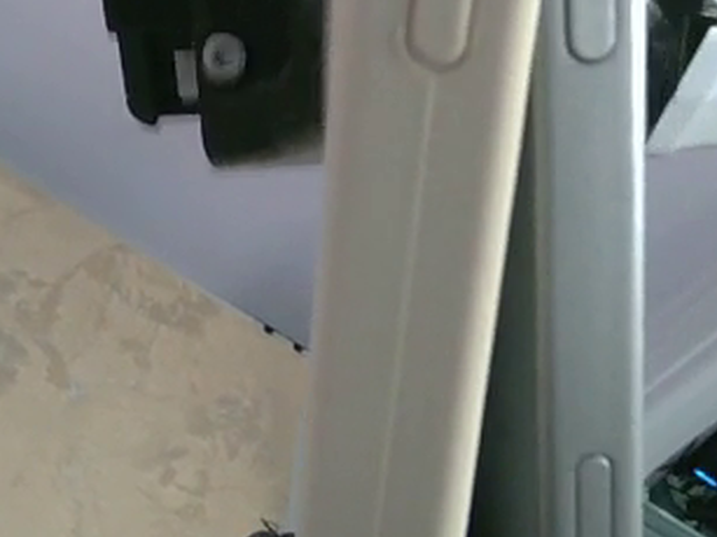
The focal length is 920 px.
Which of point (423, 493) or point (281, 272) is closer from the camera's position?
point (423, 493)

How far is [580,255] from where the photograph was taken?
0.220 feet

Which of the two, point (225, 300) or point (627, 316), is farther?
point (225, 300)

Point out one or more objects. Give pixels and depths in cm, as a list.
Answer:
- phone case (402, 283): 5.8 cm

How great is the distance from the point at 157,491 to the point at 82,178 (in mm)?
325

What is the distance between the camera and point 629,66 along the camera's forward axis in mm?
65

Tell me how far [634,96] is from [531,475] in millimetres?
29

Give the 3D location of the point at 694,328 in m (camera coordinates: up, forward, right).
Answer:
(-0.029, 0.451, 0.165)

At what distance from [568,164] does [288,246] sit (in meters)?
0.73

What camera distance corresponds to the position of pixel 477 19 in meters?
0.05

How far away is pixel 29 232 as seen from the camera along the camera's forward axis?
642mm

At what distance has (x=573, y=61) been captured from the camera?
2.52 inches

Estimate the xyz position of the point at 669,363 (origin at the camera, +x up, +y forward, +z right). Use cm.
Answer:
(-4.7, 45.5, 15.3)

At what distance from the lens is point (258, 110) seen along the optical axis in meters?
0.14

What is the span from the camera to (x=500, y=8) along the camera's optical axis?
0.05 metres

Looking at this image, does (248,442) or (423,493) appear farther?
(248,442)

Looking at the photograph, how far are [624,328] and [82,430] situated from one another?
50.3cm

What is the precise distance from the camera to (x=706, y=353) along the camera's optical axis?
17.52 inches
